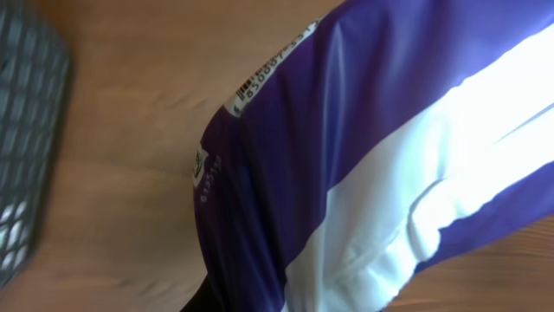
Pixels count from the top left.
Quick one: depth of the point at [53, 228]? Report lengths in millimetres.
approximately 397 mm
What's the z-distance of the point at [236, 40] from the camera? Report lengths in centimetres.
approximately 44.8 cm
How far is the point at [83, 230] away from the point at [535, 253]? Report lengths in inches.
approximately 30.1 in
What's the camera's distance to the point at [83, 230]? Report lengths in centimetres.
approximately 40.3 cm
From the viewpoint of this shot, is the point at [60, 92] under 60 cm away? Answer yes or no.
yes
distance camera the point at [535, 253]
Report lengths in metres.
approximately 0.510 m
